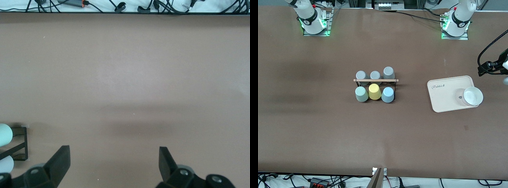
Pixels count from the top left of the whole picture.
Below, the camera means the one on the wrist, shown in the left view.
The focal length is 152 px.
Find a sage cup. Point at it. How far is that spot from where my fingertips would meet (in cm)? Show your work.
Where the fingertips would meet: pixel (116, 149), depth ≈ 16.4 cm
Sage cup: pixel (4, 134), depth ≈ 48.8 cm
Ahead = object depth - fingertip depth = 48.8 - 16.4 = 32.4 cm
Right of the fingertips ≈ -38.4 cm
Down from the fingertips ≈ 7.0 cm
Total distance = √(ahead² + right² + down²) = √(32.4² + (-38.4)² + 7.0²) = 50.7 cm
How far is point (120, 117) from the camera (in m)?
0.579
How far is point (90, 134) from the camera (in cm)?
58.6
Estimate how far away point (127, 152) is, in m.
0.585
